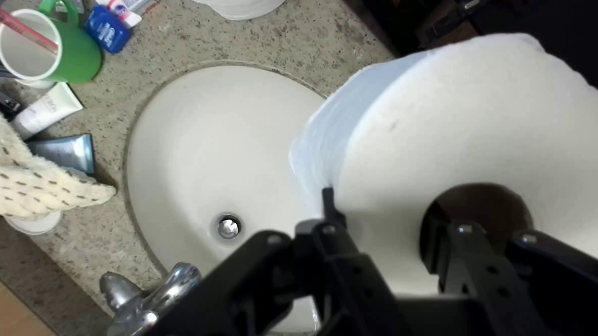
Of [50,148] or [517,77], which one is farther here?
[50,148]

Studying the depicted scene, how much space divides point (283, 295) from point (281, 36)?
1.377ft

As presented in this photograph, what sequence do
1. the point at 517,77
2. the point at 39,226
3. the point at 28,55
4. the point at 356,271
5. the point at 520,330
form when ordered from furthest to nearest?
1. the point at 39,226
2. the point at 28,55
3. the point at 517,77
4. the point at 356,271
5. the point at 520,330

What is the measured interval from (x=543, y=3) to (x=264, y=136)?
16.74 inches

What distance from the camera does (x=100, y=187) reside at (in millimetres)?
498

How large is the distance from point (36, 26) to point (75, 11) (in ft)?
0.18

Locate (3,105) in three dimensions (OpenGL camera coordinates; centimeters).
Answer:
(-39.5, 8.3, -50.5)

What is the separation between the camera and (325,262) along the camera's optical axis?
10.4 centimetres

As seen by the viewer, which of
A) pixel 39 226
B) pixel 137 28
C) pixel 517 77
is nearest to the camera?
pixel 517 77

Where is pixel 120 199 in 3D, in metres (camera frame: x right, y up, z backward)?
(-0.252, -0.044, -0.528)

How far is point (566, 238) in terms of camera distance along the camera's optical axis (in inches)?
5.68

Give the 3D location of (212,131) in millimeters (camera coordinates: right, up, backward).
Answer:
(-136, 58, -584)

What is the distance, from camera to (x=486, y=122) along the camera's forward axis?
0.14 metres

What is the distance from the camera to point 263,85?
0.51m

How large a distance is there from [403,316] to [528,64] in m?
0.10

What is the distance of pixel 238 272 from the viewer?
0.10m

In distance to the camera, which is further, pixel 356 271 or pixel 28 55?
pixel 28 55

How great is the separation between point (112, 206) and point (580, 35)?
2.248ft

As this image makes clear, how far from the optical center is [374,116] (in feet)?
0.44

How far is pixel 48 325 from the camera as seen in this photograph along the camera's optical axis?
47.4 centimetres

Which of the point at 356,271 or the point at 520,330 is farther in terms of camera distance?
the point at 356,271

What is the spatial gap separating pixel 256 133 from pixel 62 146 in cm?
26.5

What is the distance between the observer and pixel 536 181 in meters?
0.14
